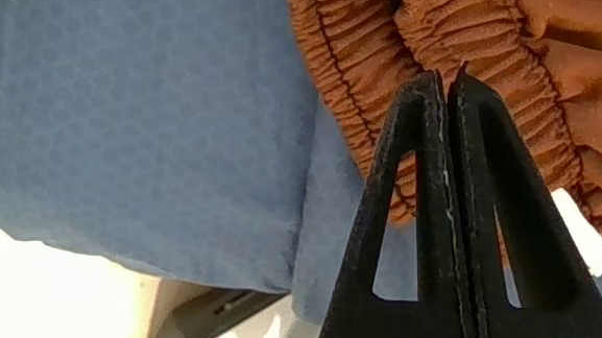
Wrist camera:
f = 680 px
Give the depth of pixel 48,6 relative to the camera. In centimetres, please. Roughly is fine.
Depth: 23 centimetres.

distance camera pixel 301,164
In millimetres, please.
It's 259 millimetres away.

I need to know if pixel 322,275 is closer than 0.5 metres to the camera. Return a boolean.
true

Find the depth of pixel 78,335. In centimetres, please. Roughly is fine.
Depth: 88 centimetres.

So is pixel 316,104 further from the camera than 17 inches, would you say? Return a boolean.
false

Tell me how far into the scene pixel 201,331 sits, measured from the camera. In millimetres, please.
Pixel 201,331 sits about 674 millimetres away.

